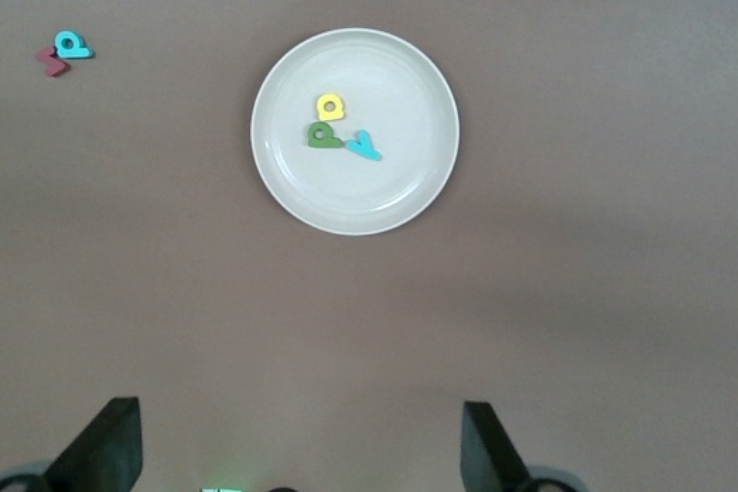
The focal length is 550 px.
Determine whether the beige plate is narrower than 81 mm. Yes or no? Answer: no
